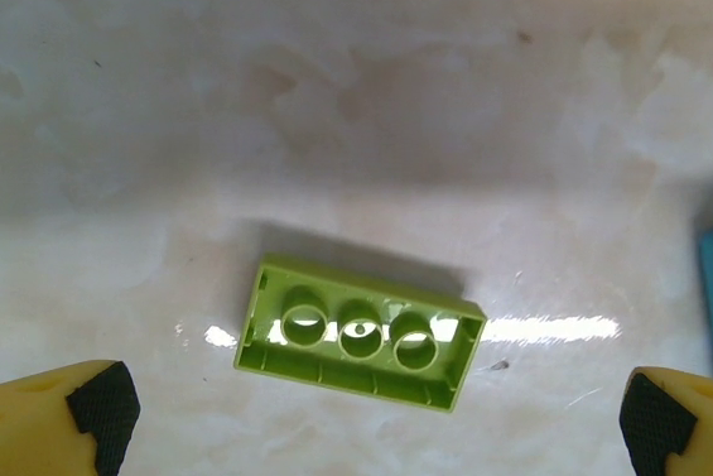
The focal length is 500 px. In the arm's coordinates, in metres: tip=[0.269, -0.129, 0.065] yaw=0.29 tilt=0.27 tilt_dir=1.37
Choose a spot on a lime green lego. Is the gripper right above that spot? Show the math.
Lime green lego: at (332, 328)
Spot straight below the gripper: (356, 298)
Offset right in the image ≈ -0.007 m
Offset up in the image ≈ -0.009 m
Image right, in the arm's axes = (cos(yaw), sin(yaw)) = (cos(0.29), sin(0.29)) = (0.958, 0.286)
Image up, in the arm's axes = (-sin(yaw), cos(yaw)) = (-0.286, 0.958)
Move = offset right × image right + offset up × image up = -0.007 × (0.958, 0.286) + (-0.009) × (-0.286, 0.958) = (-0.004, -0.011) m
Target = tip + move = (0.269, -0.129) + (-0.004, -0.011) = (0.265, -0.140) m
Distance to move = √((-0.004)² + (-0.011)²) = 0.012 m
Lined up (within 0.02 m)? 0.012 < 0.02, so yes
